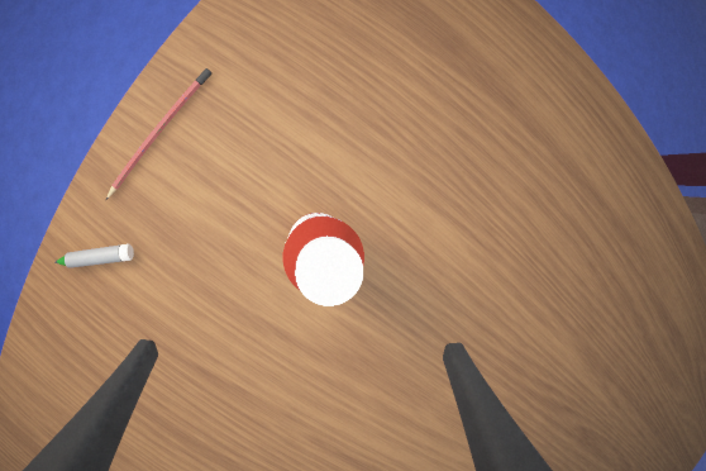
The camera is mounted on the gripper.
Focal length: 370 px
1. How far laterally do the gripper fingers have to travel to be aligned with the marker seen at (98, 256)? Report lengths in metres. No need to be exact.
left 0.19
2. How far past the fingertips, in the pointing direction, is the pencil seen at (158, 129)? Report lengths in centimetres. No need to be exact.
21
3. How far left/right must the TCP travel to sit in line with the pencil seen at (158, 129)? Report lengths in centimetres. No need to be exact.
left 13
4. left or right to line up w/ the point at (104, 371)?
left
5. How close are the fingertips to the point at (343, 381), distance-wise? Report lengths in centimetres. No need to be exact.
23
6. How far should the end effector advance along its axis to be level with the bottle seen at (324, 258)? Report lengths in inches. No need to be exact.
2
